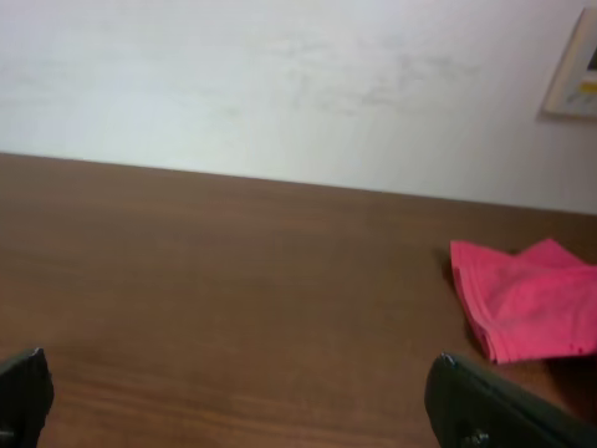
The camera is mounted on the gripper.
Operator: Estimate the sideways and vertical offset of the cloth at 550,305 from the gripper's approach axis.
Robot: right by 25.7 centimeters, then down by 12.9 centimeters
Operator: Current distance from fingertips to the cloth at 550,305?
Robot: around 35.2 centimeters
